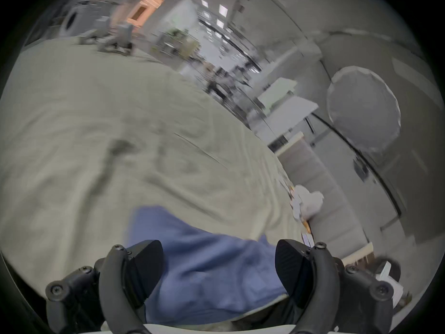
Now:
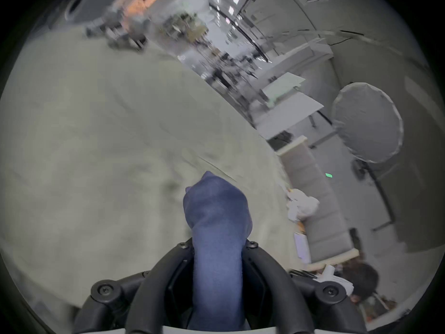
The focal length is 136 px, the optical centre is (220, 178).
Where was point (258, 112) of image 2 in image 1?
[256, 121]
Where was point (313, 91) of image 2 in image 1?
[307, 95]
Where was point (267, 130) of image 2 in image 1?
[265, 137]
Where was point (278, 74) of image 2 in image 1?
[272, 81]
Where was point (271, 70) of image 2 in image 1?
[264, 79]
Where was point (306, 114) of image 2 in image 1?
[302, 116]
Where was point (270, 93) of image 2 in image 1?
[265, 100]
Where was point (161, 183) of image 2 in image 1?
[117, 144]
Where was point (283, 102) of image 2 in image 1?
[278, 108]
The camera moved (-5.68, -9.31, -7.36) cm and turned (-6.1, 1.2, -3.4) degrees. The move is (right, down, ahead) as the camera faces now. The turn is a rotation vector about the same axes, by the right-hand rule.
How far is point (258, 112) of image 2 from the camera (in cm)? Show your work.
In image 1: (256, 121)
Lens distortion: too large to triangulate
Depth ≈ 385.3 cm
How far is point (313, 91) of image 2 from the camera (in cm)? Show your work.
In image 1: (307, 95)
Lens distortion: too large to triangulate
Depth ≈ 466.3 cm
